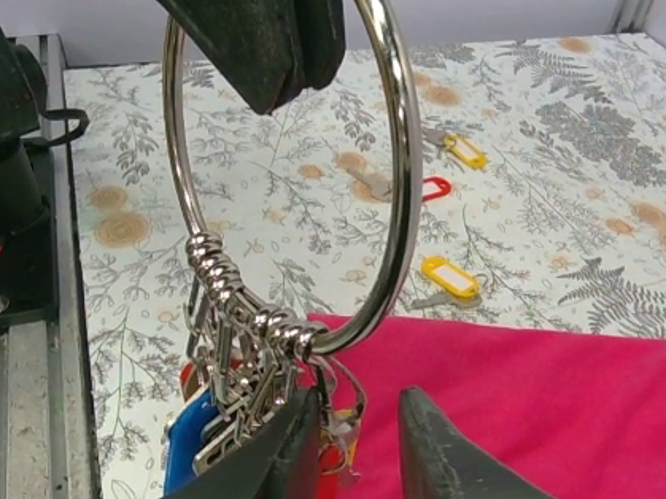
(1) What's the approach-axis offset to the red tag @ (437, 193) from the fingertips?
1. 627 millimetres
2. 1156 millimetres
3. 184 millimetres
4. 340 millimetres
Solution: 4
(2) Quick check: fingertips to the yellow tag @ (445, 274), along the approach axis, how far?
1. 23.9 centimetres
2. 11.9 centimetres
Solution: 1
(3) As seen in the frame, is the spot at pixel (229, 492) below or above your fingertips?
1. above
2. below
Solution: 2
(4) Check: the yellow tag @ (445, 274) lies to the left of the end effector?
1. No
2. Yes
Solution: 1
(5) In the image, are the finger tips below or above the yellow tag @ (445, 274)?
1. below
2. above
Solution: 1
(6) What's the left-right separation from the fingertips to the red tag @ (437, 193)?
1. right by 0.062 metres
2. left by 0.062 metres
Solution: 1
